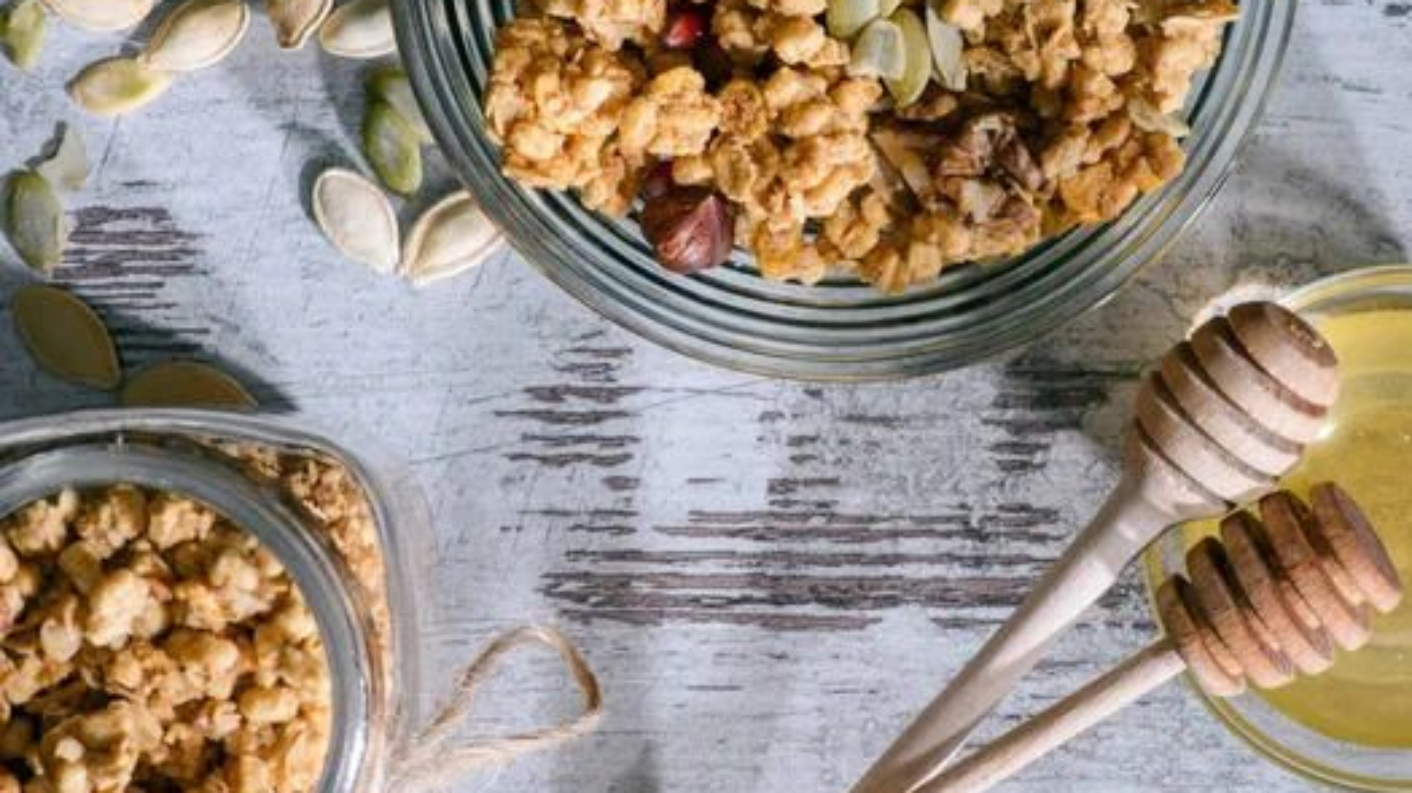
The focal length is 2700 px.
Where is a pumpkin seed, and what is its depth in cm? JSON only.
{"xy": [186, 388], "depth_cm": 43.9}
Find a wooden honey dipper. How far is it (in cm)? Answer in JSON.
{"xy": [1163, 485], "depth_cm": 40.7}
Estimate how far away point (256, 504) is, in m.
0.397
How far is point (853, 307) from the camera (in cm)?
42.2
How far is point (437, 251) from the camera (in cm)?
43.7
